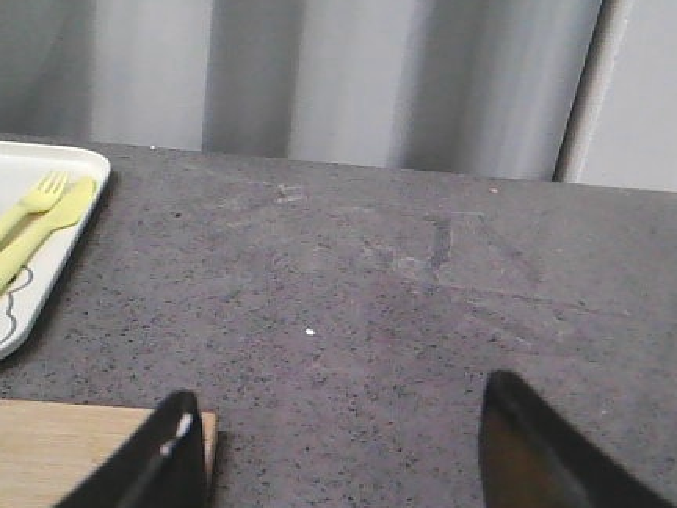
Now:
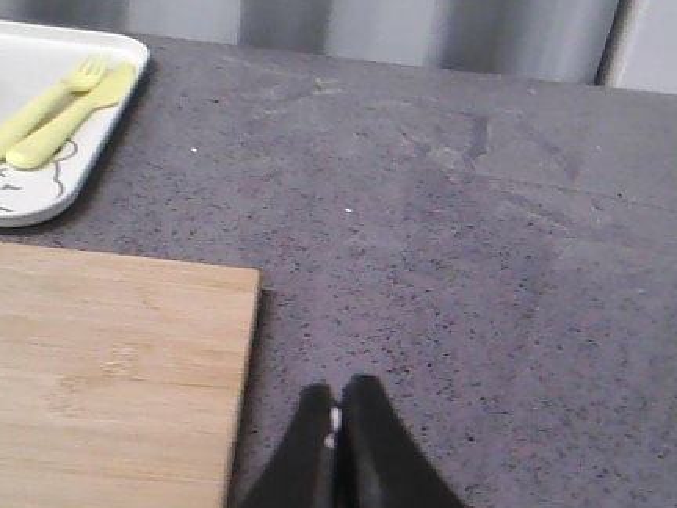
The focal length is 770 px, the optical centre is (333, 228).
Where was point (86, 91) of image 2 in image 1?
[44, 212]
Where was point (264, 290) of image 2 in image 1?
[221, 433]
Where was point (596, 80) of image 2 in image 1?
[555, 176]
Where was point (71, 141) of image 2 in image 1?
[26, 269]
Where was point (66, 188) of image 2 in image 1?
[19, 323]
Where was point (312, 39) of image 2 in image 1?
[276, 142]
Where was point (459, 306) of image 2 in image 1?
[422, 440]
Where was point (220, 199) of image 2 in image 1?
[178, 327]
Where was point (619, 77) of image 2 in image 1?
[578, 172]
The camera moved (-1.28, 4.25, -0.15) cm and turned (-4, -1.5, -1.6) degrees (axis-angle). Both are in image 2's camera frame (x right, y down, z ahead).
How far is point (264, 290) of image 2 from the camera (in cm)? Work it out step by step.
Match in image 1: (221, 433)
Lens distortion: small
Corrected for the turn = (221, 433) rotated by (4, 1.5, 1.6) degrees = (238, 373)
Parallax in y = 373 − 290 = 83 px
Pixels from centre = 373 − 228 = 145 px
Depth = (focal length × move down − pixels from centre × move ahead) ÷ parallax = (770 × 4.25 − 145 × (-0.15)) ÷ 83 = (3272.5 − (-21.75)) ÷ 83 = 3294.25 ÷ 83 = 39.7 cm
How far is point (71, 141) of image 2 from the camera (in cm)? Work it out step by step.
Match in image 1: (26, 269)
Lens distortion: small
Corrected for the turn = (26, 269) rotated by (4, 1.5, 1.6) degrees = (49, 207)
Parallax in y = 207 − 141 = 66 px
Pixels from centre = 207 − 228 = -21 px
Depth = (focal length × move down − pixels from centre × move ahead) ÷ parallax = (770 × 4.25 − (-21) × (-0.15)) ÷ 66 = (3272.5 − 3.15) ÷ 66 = 3269.35 ÷ 66 = 49.5 cm
